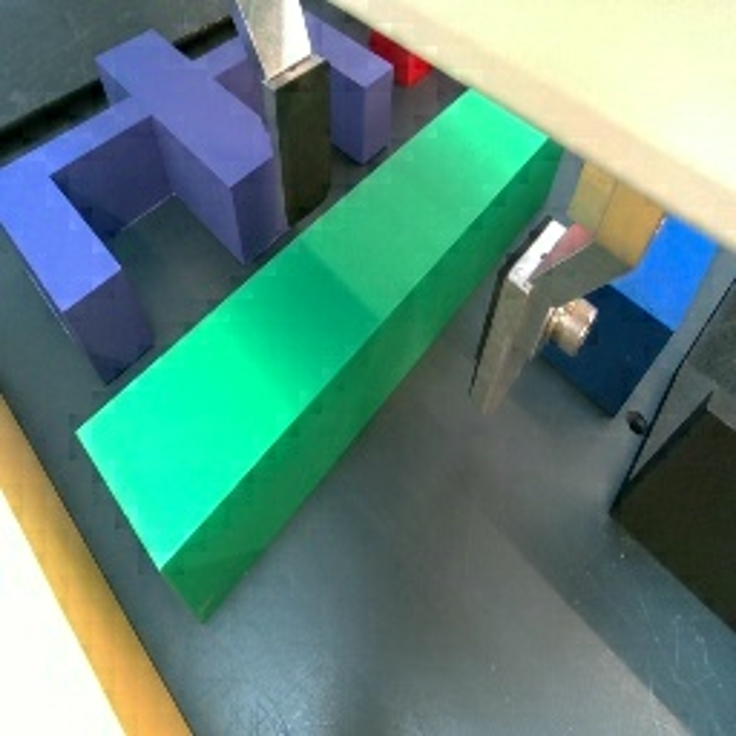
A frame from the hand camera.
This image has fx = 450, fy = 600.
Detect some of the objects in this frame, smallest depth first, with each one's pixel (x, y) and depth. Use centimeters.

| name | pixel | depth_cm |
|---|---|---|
| yellow block | [116, 656] | 8.8 |
| yellow block | [616, 214] | 9.3 |
| green rectangular block | [208, 452] | 10.8 |
| blue block | [639, 311] | 13.5 |
| purple E-shaped block | [58, 202] | 15.6 |
| purple E-shaped block | [217, 153] | 17.1 |
| blue block | [173, 125] | 17.9 |
| red block | [409, 67] | 24.7 |

